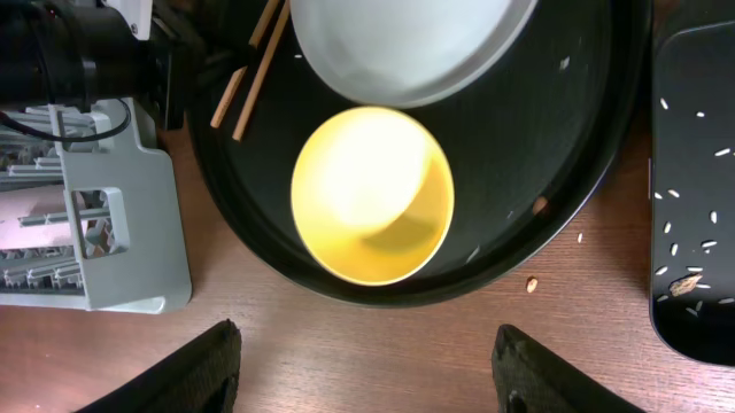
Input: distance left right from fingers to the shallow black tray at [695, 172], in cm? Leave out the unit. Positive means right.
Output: 18.8
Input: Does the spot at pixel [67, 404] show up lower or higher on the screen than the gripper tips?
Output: lower
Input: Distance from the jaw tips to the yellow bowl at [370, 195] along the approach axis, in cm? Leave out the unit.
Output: 19.0
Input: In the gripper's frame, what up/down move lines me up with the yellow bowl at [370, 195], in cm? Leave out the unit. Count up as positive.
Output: -4.0
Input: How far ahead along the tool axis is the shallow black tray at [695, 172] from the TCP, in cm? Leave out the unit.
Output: 12.8
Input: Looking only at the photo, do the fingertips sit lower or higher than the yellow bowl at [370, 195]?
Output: lower
